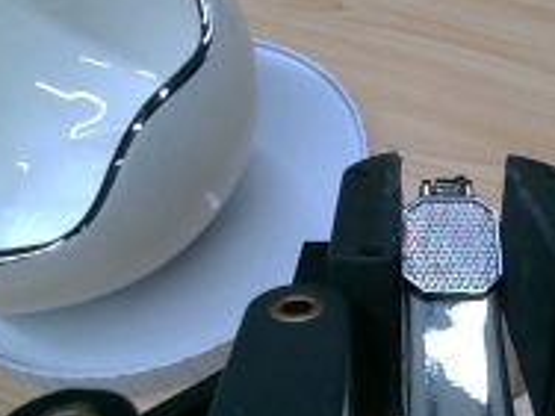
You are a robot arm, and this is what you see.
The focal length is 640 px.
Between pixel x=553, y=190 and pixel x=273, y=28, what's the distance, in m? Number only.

0.256

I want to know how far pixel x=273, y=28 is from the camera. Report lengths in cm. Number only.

32.7

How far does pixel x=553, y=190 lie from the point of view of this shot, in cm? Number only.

9.0

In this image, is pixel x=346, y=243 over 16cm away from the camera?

No

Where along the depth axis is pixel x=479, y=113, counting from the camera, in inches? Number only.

10.4

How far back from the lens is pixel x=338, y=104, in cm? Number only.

26.5

